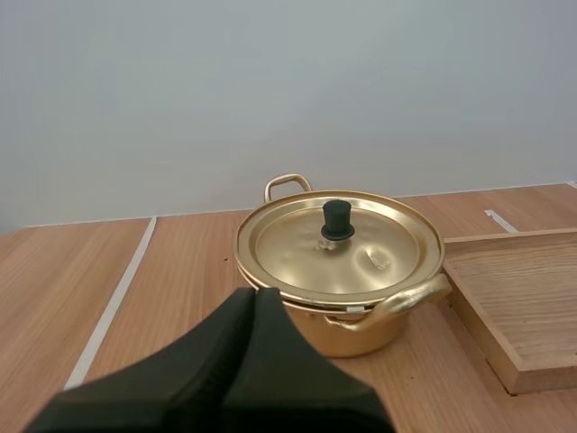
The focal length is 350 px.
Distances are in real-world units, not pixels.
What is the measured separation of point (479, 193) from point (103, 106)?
1.690ft

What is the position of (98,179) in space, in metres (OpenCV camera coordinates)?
(-0.258, -0.048, 0.457)

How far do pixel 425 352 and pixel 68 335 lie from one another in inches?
12.04

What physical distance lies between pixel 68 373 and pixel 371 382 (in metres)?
0.24

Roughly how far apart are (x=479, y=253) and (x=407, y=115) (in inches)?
7.65

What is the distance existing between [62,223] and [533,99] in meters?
0.66

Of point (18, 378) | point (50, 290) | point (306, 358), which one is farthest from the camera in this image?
point (50, 290)

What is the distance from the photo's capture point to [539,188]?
514 mm

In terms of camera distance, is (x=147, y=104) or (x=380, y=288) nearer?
(x=380, y=288)

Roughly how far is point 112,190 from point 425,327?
16.33 inches

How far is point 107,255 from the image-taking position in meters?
0.41

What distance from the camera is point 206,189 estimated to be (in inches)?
18.87

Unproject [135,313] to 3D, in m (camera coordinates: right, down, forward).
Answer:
(-0.150, 0.092, 0.328)

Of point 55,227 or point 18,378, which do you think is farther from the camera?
point 55,227

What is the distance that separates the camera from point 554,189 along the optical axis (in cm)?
50.8

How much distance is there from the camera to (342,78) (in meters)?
0.42

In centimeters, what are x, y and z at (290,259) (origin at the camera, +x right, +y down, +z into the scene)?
(-0.3, 3.4, 26.9)

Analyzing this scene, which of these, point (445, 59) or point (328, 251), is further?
point (445, 59)

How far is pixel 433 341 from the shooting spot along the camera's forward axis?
0.28 metres

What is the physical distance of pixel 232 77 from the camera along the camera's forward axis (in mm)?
410

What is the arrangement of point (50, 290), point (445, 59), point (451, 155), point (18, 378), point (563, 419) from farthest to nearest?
1. point (451, 155)
2. point (445, 59)
3. point (50, 290)
4. point (18, 378)
5. point (563, 419)

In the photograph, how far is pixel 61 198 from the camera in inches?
18.33

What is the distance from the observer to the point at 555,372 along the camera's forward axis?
0.23 meters
